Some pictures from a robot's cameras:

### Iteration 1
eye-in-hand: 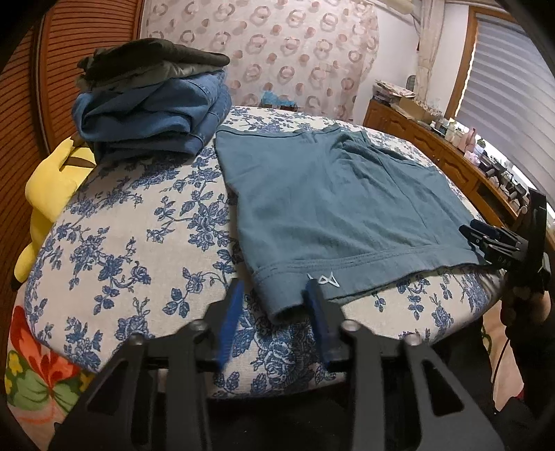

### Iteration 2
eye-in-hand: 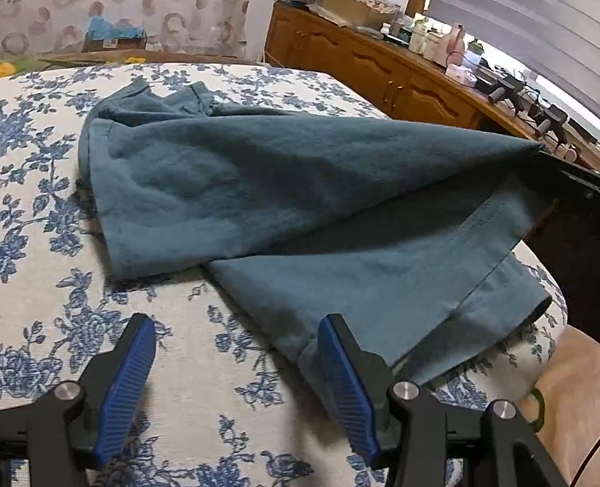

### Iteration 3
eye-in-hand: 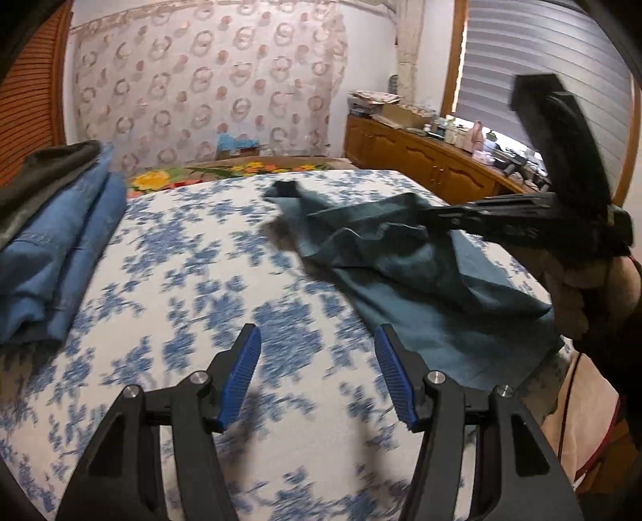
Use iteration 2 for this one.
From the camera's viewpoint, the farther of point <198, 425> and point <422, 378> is point <422, 378>.
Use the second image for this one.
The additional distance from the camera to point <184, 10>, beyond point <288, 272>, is 1.461 m.

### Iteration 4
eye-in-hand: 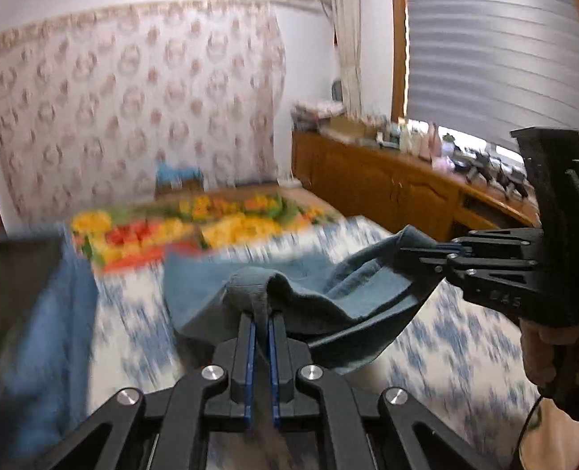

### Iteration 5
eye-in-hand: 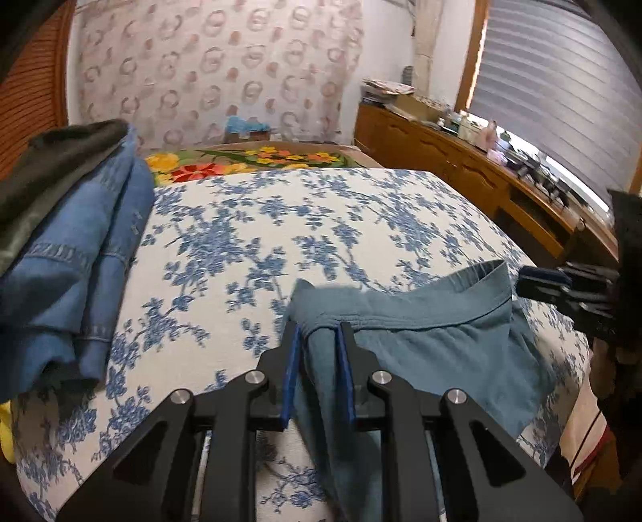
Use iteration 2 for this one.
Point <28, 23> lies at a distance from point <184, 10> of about 0.911 m.
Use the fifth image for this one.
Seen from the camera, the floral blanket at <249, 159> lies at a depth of 1.057 m.
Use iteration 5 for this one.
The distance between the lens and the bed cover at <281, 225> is 0.249 m.
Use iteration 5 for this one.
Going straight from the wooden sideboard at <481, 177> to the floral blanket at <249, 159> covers 1.231 m.
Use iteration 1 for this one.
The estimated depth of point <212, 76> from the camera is 0.231 m.
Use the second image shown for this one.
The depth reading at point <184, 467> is 0.106 m.
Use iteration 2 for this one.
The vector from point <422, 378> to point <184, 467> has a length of 0.117 m.
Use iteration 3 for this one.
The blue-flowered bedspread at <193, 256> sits 0.216 m from the camera.
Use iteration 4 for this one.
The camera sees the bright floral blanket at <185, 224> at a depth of 1.098 m.
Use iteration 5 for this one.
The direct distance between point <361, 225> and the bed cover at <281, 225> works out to 0.089 m.
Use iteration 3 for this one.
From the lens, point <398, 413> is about 0.074 m away.
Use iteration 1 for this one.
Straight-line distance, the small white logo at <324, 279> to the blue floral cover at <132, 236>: 0.144 m.
